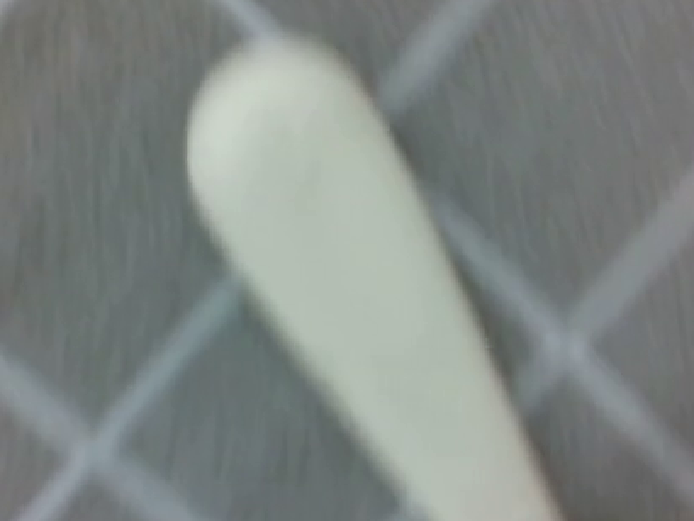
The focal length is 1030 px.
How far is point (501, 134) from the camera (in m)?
0.127
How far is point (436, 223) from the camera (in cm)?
12.8
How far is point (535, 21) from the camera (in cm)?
12.4
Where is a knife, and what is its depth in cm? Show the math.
Location: (352, 306)
Edges: (310, 379), (467, 298)
Apparent size = √((467 − 310)² + (379 − 298)²) = 177 px
Actual size ≈ 2.2 cm
Depth = focal length × actual size ÷ apparent size = 1030 × 2.2 ÷ 177 = 12.8 cm
